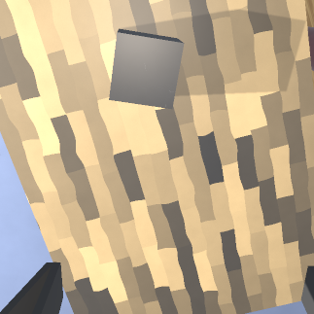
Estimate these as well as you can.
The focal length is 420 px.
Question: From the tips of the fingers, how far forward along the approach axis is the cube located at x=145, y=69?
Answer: about 293 mm

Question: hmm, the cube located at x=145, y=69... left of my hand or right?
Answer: left

